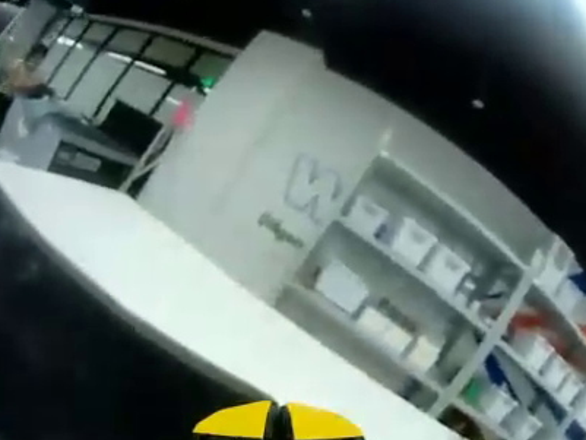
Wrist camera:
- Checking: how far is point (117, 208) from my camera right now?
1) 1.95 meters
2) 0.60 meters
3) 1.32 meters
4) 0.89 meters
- 4)
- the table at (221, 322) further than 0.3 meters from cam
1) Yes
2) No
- 1)
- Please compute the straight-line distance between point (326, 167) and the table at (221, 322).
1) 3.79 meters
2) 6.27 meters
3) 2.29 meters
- 3)
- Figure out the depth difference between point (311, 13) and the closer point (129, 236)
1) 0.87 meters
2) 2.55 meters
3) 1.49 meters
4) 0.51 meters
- 3)
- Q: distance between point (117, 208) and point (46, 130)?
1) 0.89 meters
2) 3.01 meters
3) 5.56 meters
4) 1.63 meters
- 4)
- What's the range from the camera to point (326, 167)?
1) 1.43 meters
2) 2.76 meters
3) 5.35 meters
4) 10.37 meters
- 2)
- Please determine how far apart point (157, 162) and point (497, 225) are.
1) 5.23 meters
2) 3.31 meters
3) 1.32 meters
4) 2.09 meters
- 2)
